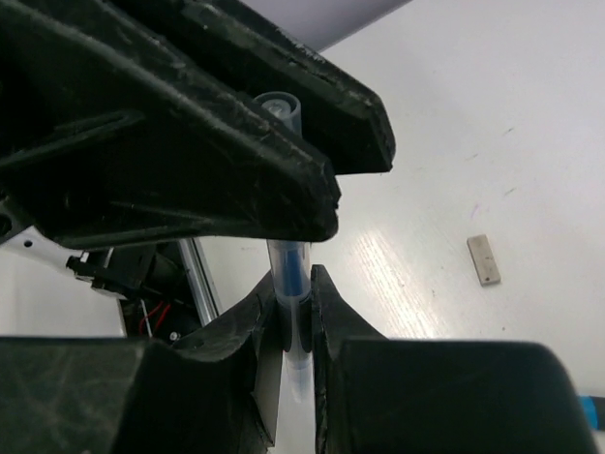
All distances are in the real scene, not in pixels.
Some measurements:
As the crow flies, point (152, 393) to point (216, 126) is 40 mm.
Of point (140, 426) and point (543, 330), the one sitting further away is point (543, 330).
The straight-line distance between point (592, 45) and point (543, 330) is 385 mm.
Seen from the camera, point (153, 64) lies at a depth of 63 mm.
The z-distance from the camera to point (266, 98) is 72 mm.
